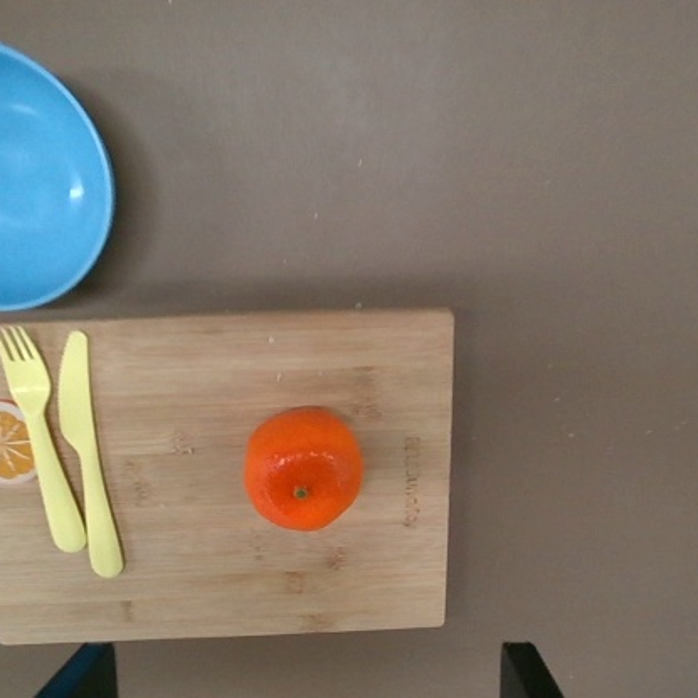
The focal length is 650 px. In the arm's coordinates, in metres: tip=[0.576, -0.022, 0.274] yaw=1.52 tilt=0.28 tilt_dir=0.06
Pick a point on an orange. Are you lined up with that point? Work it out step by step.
Orange: pixel (303, 454)
Where the gripper would land: (320, 358)
Offset right in the picture ≈ -0.011 m
Offset up in the picture ≈ -0.042 m
Picture right, in the arm's axes = (cos(yaw), sin(yaw)) = (cos(1.52), sin(1.52)) = (0.051, 0.999)
Picture up, in the arm's axes = (-sin(yaw), cos(yaw)) = (-0.999, 0.051)
Move = offset right × picture right + offset up × picture up = -0.011 × (0.051, 0.999) + (-0.042) × (-0.999, 0.051) = (0.041, -0.013) m
New position = tip + move = (0.576, -0.022) + (0.041, -0.013) = (0.617, -0.035) m
Distance to move = √(0.041² + (-0.013)²) = 0.043 m
Lined up (within 0.02 m)? 0.043 ≥ 0.02, so no
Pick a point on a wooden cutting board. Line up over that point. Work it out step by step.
Wooden cutting board: pixel (184, 386)
Where the gripper would land: (320, 358)
Offset right in the picture ≈ -0.088 m
Offset up in the picture ≈ -0.016 m
Picture right, in the arm's axes = (cos(yaw), sin(yaw)) = (cos(1.52), sin(1.52)) = (0.051, 0.999)
Picture up, in the arm's axes = (-sin(yaw), cos(yaw)) = (-0.999, 0.051)
Move = offset right × picture right + offset up × picture up = -0.088 × (0.051, 0.999) + (-0.016) × (-0.999, 0.051) = (0.011, -0.089) m
New position = tip + move = (0.576, -0.022) + (0.011, -0.089) = (0.587, -0.111) m
Distance to move = √(0.011² + (-0.089)²) = 0.090 m
Lined up already (within 0.02 m)? 0.090 ≥ 0.02, so no
